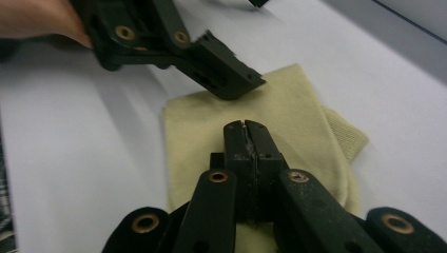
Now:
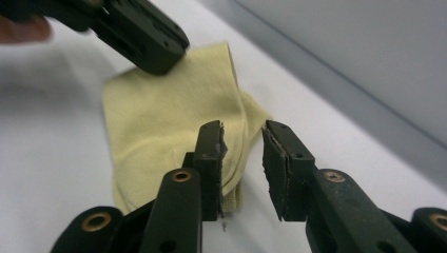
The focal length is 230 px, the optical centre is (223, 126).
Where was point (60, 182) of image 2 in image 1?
[116, 131]
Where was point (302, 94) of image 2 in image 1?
[376, 47]
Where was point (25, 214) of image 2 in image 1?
[85, 160]
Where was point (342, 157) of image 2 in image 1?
[430, 117]
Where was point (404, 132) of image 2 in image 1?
out of view
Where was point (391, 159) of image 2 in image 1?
out of view
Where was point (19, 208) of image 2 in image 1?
[78, 154]
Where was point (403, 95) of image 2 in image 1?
out of view
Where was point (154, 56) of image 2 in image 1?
moved
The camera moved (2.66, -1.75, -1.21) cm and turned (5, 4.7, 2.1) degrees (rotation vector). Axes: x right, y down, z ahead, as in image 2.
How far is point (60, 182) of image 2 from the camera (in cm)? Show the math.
In image 1: (116, 131)
Lens distortion: small
Without the rotation = (116, 131) rotated by (-5, -4.7, -2.1) degrees = (92, 156)
Parallax in x = 92 − 60 = 32 px
Pixels from centre = 92 − 223 = -131 px
Depth = (focal length × move right − pixels from centre × move ahead) ÷ parallax = (230 × 2.66 − (-131) × (-1.21)) ÷ 32 = (611.8 − 158.51) ÷ 32 = 453.29 ÷ 32 = 14.2 cm
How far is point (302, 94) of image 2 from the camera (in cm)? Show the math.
In image 1: (376, 47)
Lens distortion: small
Without the rotation = (376, 47) rotated by (-5, -4.7, -2.1) degrees = (344, 67)
Parallax in x = 344 − 302 = 42 px
Pixels from centre = 344 − 223 = 121 px
Depth = (focal length × move right − pixels from centre × move ahead) ÷ parallax = (230 × 2.66 − 121 × (-1.21)) ÷ 42 = (611.8 − (-146.41)) ÷ 42 = 758.21 ÷ 42 = 18.1 cm
